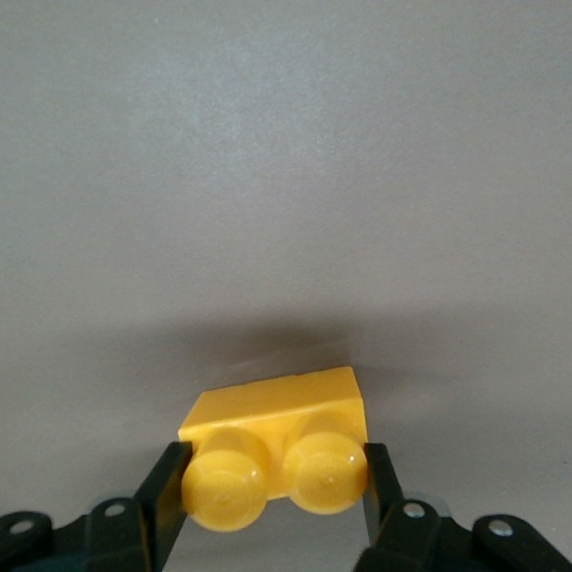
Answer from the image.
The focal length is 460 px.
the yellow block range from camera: 15 centimetres
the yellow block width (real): 6 centimetres
